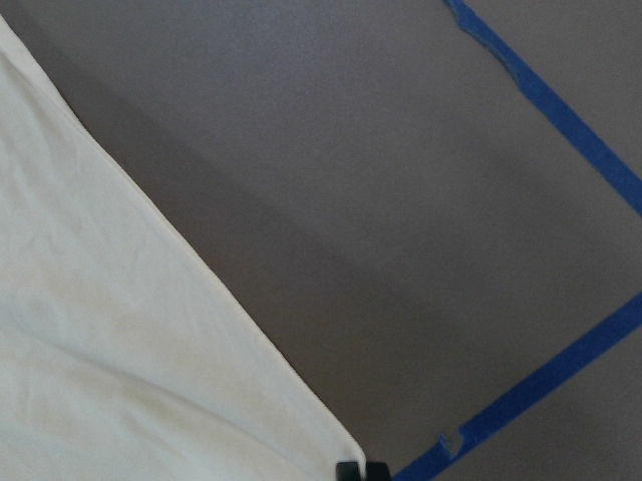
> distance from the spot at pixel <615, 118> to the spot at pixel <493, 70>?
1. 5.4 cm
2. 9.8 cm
1
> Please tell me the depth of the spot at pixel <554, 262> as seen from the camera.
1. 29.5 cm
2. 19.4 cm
2
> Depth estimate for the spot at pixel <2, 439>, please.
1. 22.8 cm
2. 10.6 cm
1
